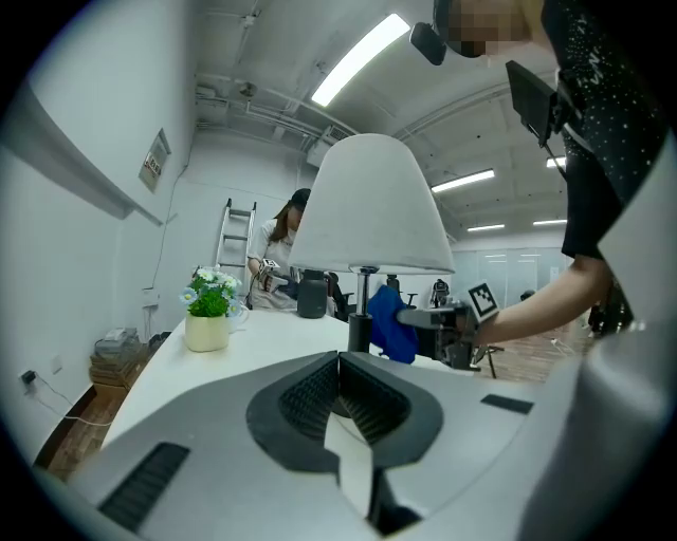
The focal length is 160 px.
[request] Is the point at [478, 191] out past 19 ft from the camera?
[reply] no
[request] Does the point at [306, 318] or the point at [261, 205] sit farther from the camera?
[reply] the point at [261, 205]
[request] Answer this for the image: the point at [327, 227] closer to the camera than the point at [339, 302]?
[reply] yes
[request] Distance between the point at [274, 131] and the point at [306, 318] please
[reply] 9.8 ft
[request] Depth reading at the point at [274, 131]?
[reply] 6.6 ft
[request] Camera-to-point at [333, 276] range?
[reply] 8.5 ft
